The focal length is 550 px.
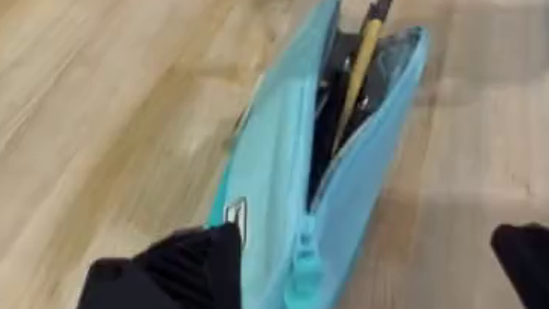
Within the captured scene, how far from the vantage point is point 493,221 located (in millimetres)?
381

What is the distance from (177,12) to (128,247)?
223 millimetres

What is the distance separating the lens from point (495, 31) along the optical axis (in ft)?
1.670

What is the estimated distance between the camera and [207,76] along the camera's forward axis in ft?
1.401

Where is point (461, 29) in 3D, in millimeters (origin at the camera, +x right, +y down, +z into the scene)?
(163, -108, 504)

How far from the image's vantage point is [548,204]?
1.301 feet

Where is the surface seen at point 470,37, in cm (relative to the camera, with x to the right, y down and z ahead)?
(16.9, -10.0, 50.0)

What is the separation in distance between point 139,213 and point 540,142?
303 millimetres

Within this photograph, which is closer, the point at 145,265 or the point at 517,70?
the point at 145,265

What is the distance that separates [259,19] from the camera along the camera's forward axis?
477mm

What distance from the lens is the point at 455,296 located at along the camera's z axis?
0.341 m

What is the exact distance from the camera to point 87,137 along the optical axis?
14.82 inches

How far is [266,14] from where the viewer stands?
482 millimetres

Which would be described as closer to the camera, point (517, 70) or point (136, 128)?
point (136, 128)

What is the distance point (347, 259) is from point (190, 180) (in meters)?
0.119

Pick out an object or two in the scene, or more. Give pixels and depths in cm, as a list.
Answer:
- yellow pen (361, 54): 38.9 cm

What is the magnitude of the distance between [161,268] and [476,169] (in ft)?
0.967

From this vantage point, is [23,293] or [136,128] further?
[136,128]
